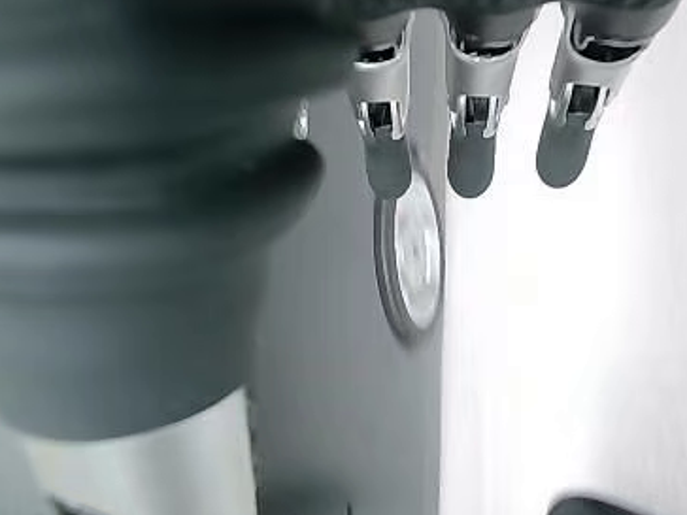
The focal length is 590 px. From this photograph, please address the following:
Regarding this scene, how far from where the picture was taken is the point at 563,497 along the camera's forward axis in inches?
20.59

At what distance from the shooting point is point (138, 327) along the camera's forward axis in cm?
6.2

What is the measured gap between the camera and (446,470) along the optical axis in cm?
57.3

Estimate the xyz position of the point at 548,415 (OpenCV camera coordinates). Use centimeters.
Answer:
(20.0, 15.4, 55.4)

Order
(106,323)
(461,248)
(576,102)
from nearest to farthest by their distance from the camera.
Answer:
(106,323), (576,102), (461,248)

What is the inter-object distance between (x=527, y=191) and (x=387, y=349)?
26.2cm

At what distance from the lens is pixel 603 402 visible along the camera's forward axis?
541 millimetres

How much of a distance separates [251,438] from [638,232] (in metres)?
0.45

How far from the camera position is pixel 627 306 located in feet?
1.84

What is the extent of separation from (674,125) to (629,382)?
0.864 ft

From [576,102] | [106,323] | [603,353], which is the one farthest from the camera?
[603,353]

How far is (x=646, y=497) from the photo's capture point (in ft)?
1.65

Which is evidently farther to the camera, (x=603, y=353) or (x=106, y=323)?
(x=603, y=353)

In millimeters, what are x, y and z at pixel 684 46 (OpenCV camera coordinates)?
(349, -214, 618)

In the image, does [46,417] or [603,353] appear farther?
[603,353]

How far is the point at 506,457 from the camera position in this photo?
55.6 cm

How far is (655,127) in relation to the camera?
604mm

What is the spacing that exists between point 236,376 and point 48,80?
3.7 cm

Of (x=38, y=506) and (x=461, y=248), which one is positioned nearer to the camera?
(x=38, y=506)

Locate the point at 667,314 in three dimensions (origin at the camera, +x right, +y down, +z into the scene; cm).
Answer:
(30.9, 5.3, 54.5)

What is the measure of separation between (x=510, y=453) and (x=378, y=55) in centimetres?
49.6

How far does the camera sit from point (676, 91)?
60.8cm

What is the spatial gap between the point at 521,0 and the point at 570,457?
1.767 feet
